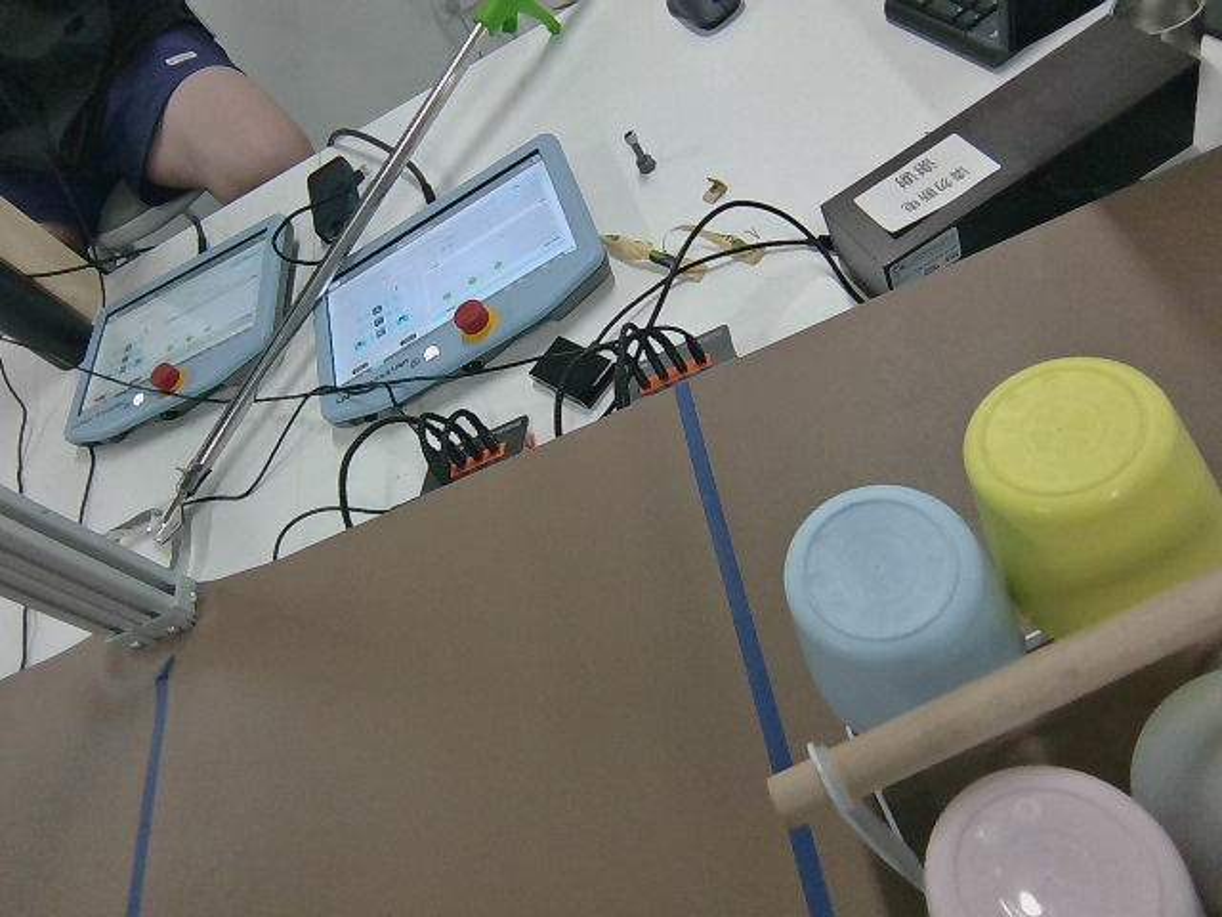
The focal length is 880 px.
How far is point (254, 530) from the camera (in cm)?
80.9
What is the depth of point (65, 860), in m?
0.56
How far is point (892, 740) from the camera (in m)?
0.22
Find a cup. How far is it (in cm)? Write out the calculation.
Pixel: (892, 587)
Opposite edges: (798, 638), (983, 551)
Span in pixels = sqrt((983 - 798)**2 + (638 - 551)**2) = 204 px
Real span ~ 5.9 cm
Distance from the camera = focal length * real span / span in pixels = 880 * 5.9 / 204 = 25.5 cm
